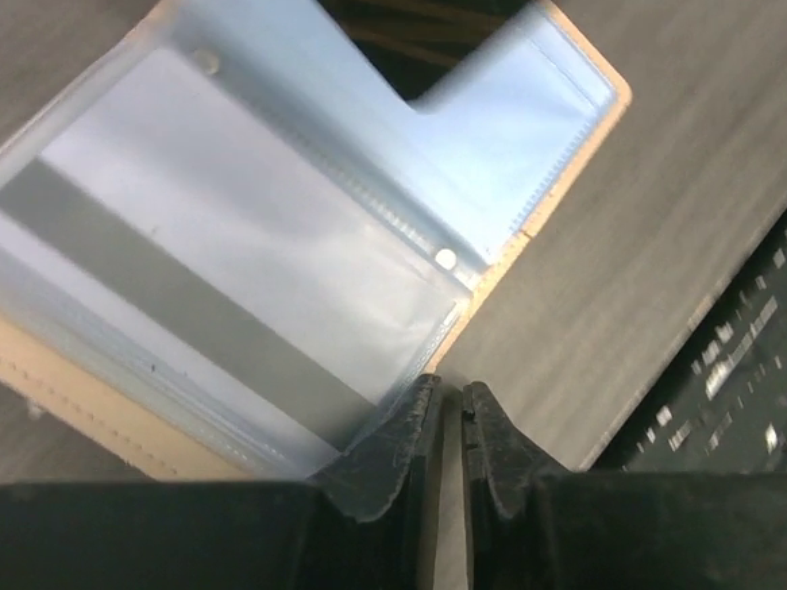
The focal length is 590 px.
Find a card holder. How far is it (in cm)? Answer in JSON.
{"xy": [238, 228], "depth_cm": 12.9}
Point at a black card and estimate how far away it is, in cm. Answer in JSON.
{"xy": [417, 33], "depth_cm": 14.8}
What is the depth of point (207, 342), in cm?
12.6
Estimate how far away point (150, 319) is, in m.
0.12
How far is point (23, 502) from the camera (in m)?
0.03
